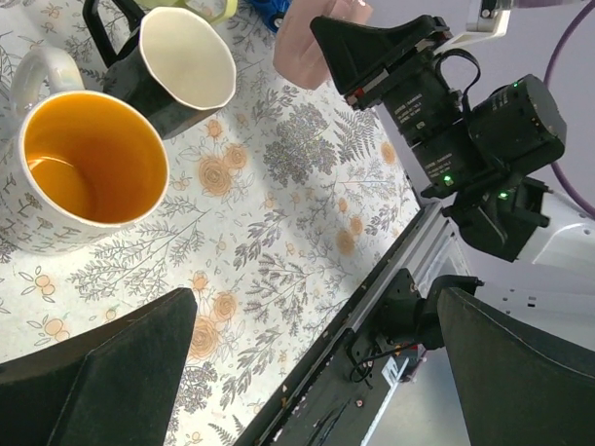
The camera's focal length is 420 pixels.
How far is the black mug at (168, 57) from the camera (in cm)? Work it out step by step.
Physical size ~ 10.0 cm
Edges: (105, 75), (224, 43)
Apparent size = sqrt((224 - 105)**2 + (75 - 43)**2) = 123 px
Depth = focal length * physical size / apparent size = 420 * 10.0 / 123 = 34.1 cm
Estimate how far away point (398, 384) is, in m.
0.633
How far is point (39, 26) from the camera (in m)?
0.353
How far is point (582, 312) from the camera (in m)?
0.454
